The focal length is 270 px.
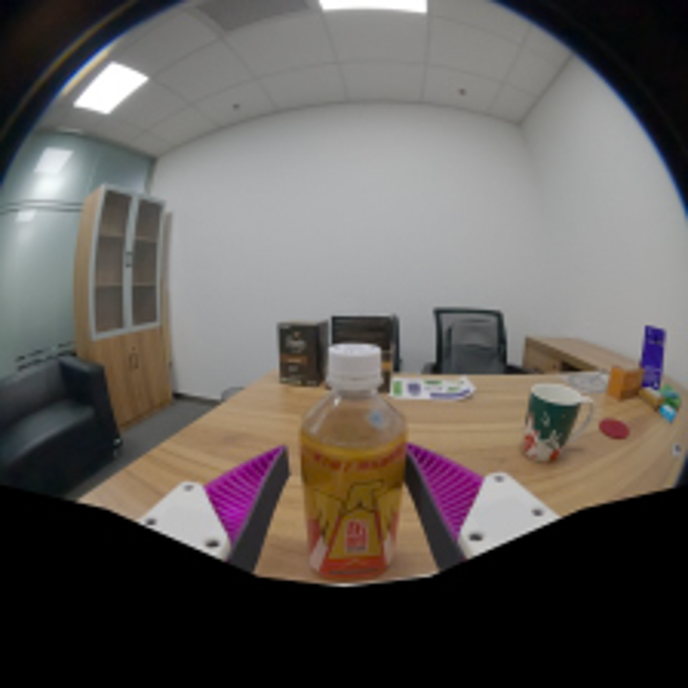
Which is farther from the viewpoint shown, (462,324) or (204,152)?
(204,152)

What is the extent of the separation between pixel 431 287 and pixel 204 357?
1.811m

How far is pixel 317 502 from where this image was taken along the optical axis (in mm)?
123

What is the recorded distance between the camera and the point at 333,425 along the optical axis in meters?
0.120

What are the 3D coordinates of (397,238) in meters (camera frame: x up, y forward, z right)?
(0.686, 1.650, 0.342)

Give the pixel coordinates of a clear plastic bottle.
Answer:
[354, 468]

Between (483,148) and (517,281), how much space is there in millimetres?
1084

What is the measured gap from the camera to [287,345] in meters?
0.626

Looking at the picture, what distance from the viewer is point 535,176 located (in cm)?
139.8

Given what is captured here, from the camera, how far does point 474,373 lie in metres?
1.173

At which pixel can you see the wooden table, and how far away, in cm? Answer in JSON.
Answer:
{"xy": [216, 449], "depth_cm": 33.6}

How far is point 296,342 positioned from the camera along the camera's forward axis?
61.9cm

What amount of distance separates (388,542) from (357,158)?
6.698ft

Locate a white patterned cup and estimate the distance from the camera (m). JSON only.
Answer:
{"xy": [554, 422], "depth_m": 0.257}

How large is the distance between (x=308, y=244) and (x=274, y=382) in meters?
1.310

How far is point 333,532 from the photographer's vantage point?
0.397 feet

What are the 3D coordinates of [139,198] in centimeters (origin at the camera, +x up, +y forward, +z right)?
(115.3, 138.6, -164.5)

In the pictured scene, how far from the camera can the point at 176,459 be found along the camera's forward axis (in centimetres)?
29.2

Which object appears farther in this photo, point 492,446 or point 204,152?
point 204,152

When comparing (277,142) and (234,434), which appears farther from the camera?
(277,142)

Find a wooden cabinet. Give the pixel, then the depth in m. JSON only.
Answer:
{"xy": [127, 296], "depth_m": 1.494}
